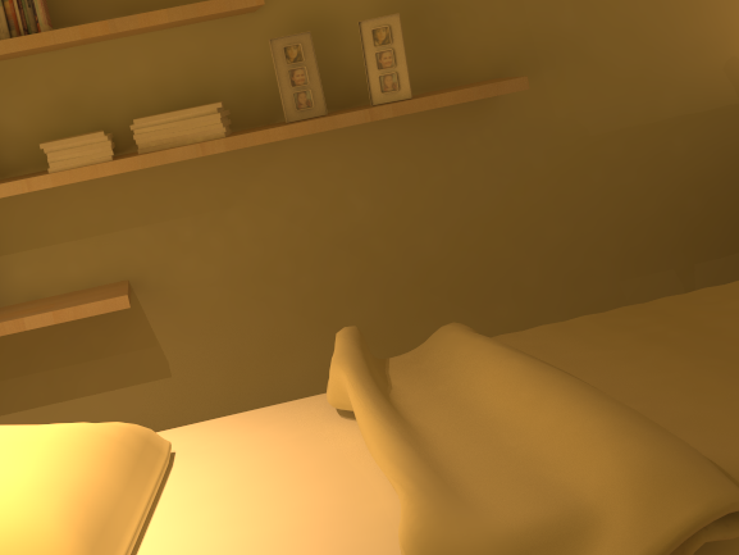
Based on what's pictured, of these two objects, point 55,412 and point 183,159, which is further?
point 55,412

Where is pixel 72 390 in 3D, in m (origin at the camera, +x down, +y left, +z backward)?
(0.37, 0.98, -3.69)

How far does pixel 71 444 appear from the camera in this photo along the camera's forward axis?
2.10 metres

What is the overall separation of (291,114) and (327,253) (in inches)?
20.1

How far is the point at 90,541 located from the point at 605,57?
2688mm

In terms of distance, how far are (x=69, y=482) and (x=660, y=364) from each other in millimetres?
1164

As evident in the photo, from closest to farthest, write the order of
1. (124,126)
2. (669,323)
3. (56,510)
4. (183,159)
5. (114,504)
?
(56,510), (114,504), (669,323), (183,159), (124,126)

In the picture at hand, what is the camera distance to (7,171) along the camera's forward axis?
11.6 feet

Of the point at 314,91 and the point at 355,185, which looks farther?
the point at 355,185

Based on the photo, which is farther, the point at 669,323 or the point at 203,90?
the point at 203,90

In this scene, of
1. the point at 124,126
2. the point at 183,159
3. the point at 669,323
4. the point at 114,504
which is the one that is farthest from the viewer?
the point at 124,126

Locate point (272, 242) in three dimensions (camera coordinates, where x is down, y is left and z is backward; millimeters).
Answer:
(-114, 323, -3746)

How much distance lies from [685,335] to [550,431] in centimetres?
64

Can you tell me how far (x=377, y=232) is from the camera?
381 centimetres

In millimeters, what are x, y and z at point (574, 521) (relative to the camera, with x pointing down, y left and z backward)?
(355, -298, -1677)

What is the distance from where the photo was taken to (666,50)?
3913mm

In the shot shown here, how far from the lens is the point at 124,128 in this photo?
3.60 meters

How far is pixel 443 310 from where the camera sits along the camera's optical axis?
3.90 meters

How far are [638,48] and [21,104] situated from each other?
2052 mm

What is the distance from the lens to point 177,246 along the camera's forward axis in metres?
3.69

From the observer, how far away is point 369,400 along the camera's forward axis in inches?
86.6

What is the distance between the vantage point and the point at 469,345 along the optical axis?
2.50 m

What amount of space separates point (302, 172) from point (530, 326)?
3.15 feet
